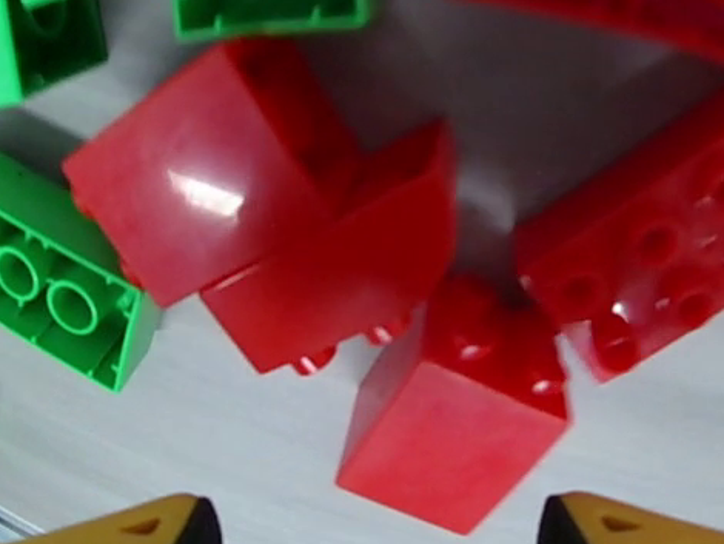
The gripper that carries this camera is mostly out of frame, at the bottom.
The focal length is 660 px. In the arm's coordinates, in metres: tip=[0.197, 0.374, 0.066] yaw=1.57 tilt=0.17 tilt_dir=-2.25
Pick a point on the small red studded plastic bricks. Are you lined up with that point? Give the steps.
Small red studded plastic bricks: pixel (450, 416)
Going straight down, the gripper lands at: (421, 432)
Offset right in the picture ≈ 0.005 m
Offset up in the picture ≈ 0.004 m
Picture right, in the arm's axes = (cos(yaw), sin(yaw)) = (cos(1.57), sin(1.57)) = (0.001, 1.000)
Picture up, in the arm's axes = (-sin(yaw), cos(yaw)) = (-1.000, 0.001)
Move = offset right * picture right + offset up * picture up = 0.005 * (0.001, 1.000) + 0.004 * (-1.000, 0.001) = (-0.004, 0.005) m
New position = tip + move = (0.197, 0.374) + (-0.004, 0.005) = (0.193, 0.379) m
Distance to move = sqrt((-0.004)^2 + 0.005^2) = 0.006 m
Lined up (within 0.02 m)? 0.006 < 0.02, so yes
